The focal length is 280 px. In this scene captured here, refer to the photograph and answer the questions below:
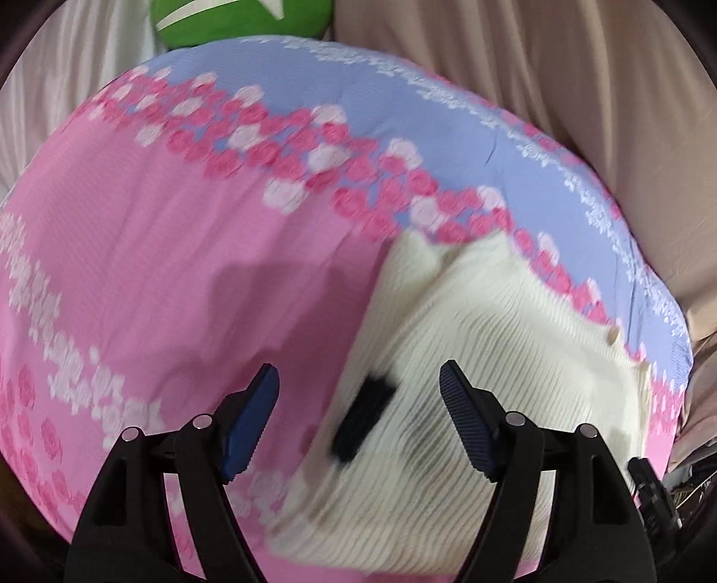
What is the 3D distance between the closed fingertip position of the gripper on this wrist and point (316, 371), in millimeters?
47

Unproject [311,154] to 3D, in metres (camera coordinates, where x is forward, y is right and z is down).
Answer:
(0.219, -0.041, -0.121)

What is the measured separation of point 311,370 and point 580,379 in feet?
0.721

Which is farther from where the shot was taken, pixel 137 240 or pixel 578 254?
pixel 578 254

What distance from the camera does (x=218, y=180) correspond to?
0.638 ft

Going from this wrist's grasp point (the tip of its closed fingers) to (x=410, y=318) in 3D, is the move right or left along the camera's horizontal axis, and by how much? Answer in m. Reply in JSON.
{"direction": "right", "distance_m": 0.029}

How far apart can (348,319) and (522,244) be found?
0.652 feet

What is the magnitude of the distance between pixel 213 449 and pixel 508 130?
0.428 meters

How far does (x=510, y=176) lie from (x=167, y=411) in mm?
395

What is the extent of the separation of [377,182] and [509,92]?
0.362m

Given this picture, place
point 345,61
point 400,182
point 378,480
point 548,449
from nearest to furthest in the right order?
1. point 548,449
2. point 378,480
3. point 400,182
4. point 345,61

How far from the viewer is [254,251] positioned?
18.2cm

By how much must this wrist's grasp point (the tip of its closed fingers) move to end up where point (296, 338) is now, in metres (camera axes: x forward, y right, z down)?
(0.039, -0.038, -0.006)

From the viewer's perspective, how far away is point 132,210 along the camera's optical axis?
0.551 ft

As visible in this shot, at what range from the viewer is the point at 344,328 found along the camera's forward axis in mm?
180

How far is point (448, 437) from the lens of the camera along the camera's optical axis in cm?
12.8

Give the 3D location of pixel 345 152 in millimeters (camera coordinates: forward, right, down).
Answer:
(225, -11, -126)

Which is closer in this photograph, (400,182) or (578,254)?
(400,182)

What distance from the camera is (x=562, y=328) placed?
21.3cm

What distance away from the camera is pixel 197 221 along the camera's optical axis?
0.589 feet

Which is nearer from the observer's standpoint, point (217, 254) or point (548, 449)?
point (548, 449)

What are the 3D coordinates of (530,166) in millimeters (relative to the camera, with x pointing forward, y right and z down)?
(277, 222, -163)

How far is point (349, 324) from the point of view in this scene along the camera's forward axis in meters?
0.181

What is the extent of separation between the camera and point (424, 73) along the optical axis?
313 millimetres

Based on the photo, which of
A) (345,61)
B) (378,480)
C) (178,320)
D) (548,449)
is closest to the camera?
(548,449)

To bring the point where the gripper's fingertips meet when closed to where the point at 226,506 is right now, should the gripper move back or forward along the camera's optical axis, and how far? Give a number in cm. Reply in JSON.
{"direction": "back", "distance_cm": 8.7}

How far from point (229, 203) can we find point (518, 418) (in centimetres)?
22.0
